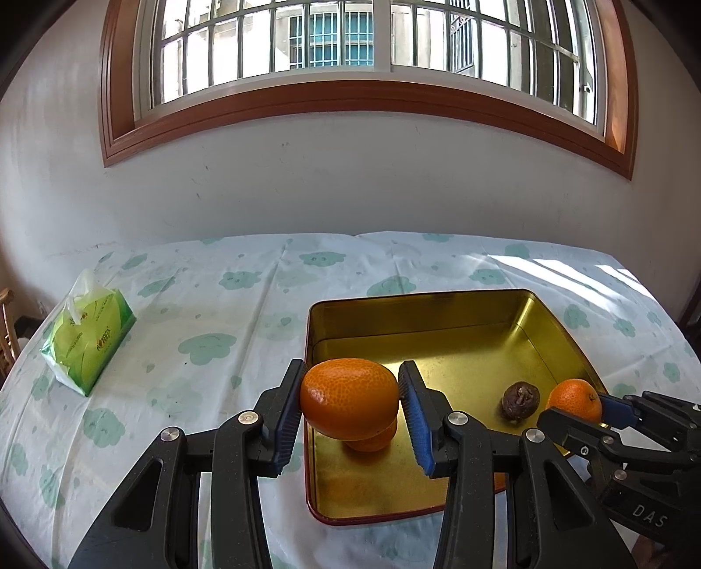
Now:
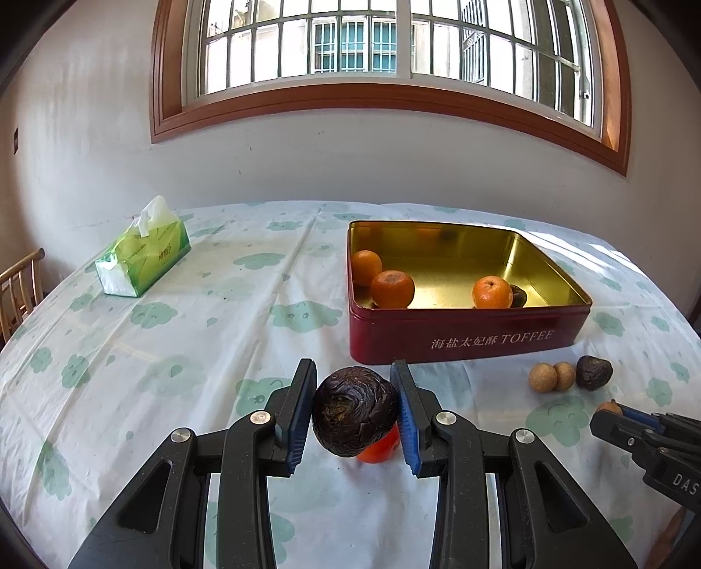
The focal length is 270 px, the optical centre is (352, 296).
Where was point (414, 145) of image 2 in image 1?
[397, 153]
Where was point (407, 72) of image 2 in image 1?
[386, 65]
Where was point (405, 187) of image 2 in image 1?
[387, 204]
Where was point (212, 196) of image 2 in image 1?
[172, 223]
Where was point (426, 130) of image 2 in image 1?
[411, 135]
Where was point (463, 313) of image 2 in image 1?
hidden
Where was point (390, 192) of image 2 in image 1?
[369, 211]
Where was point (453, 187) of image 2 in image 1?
[444, 201]
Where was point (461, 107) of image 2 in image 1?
[453, 107]
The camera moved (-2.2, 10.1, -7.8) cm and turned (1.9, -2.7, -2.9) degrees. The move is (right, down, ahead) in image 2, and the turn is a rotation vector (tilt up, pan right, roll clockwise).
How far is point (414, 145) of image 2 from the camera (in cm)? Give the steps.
Same point in image 1: (397, 153)
Lens distortion: too large to triangulate
Depth ≈ 57.1 cm
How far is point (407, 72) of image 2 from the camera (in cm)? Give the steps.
Same point in image 1: (386, 65)
Lens distortion: too large to triangulate
Depth ≈ 53.2 cm
